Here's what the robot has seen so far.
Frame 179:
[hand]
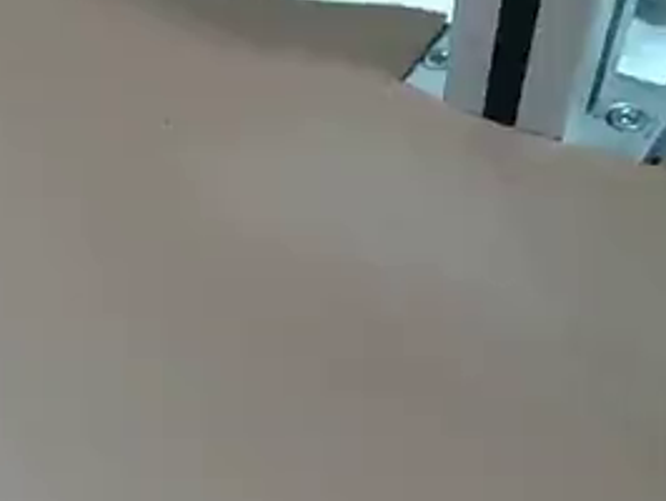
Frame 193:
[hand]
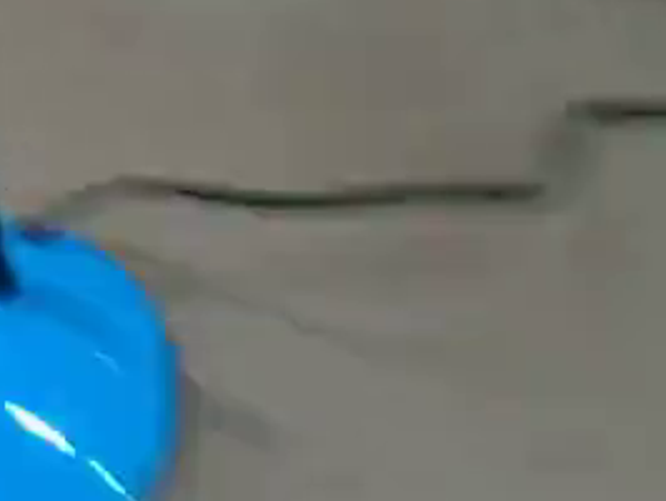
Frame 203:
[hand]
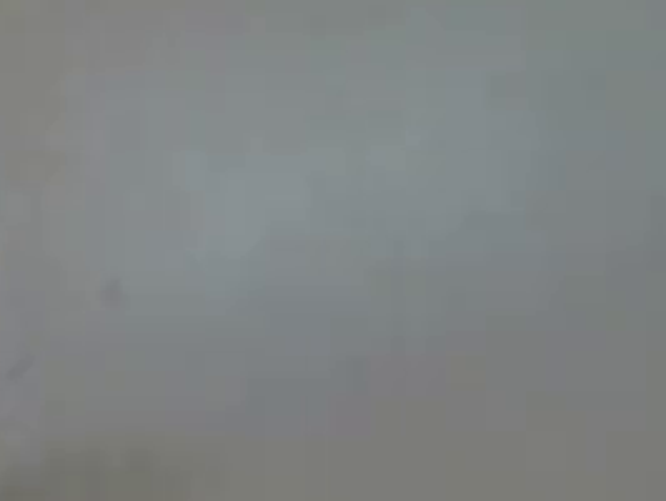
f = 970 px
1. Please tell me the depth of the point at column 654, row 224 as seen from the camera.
64 cm.
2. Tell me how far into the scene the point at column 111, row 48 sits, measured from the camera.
59 cm.
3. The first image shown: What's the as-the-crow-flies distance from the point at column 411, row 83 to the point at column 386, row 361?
11 cm.
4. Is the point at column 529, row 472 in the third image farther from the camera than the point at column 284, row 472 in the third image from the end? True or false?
True.
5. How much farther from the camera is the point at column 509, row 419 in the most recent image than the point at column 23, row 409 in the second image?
31 cm.
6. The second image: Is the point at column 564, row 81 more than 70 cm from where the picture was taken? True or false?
False.
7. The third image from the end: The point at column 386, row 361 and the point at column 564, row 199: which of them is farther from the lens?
The point at column 564, row 199.
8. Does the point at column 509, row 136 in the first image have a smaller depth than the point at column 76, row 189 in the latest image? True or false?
True.
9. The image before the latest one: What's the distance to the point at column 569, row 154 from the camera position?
41 cm.
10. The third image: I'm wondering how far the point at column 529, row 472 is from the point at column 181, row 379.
22 cm.
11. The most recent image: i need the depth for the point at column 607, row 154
64 cm.
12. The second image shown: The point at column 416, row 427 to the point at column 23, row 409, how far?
14 cm.
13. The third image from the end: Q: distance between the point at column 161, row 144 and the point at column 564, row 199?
12 cm.
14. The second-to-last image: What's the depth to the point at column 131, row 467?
32 cm.
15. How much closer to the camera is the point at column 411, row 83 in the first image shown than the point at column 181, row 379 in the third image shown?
26 cm.
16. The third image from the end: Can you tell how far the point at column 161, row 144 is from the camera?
31 cm.
